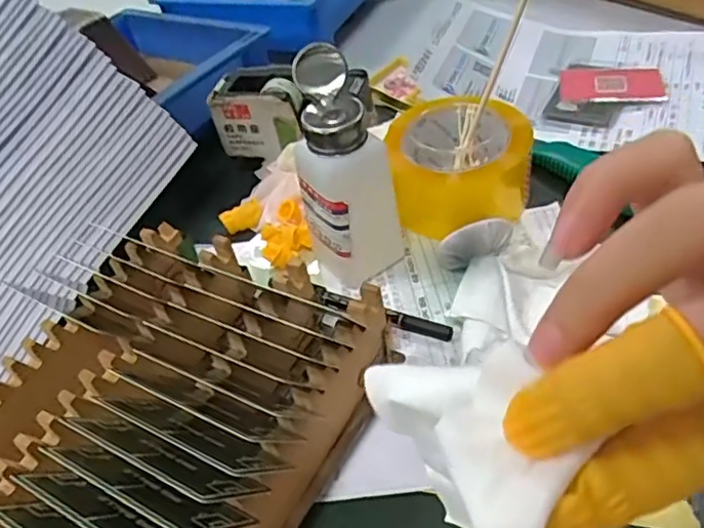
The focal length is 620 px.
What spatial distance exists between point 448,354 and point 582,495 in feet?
0.828

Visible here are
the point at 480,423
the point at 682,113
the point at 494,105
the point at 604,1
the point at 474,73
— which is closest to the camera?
the point at 480,423

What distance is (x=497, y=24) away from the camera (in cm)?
64.3

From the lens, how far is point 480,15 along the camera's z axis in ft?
2.126

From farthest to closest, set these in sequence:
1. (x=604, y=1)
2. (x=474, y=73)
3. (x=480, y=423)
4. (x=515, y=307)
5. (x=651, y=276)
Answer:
(x=604, y=1) > (x=474, y=73) > (x=515, y=307) > (x=480, y=423) > (x=651, y=276)

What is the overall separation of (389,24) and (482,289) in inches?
20.14

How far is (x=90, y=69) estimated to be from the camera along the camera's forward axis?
45.1cm

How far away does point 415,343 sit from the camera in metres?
0.402

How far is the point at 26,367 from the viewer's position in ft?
1.130

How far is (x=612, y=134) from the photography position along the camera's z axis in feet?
1.713

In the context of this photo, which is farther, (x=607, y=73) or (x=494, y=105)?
(x=607, y=73)

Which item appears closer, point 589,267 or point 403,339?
point 589,267

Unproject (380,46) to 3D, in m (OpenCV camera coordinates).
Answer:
(0.037, -0.280, 0.801)

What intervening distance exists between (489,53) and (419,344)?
1.115ft

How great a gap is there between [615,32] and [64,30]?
508 mm

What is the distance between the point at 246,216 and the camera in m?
0.502

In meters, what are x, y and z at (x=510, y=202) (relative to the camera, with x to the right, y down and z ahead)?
(0.119, -0.046, 0.468)

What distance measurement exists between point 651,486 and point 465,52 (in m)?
0.527

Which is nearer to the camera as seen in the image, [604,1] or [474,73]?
[474,73]

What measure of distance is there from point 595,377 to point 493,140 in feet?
1.216

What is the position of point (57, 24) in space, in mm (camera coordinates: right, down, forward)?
(-207, -169, 436)

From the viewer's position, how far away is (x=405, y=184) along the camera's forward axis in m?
0.444

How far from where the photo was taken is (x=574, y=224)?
0.156m
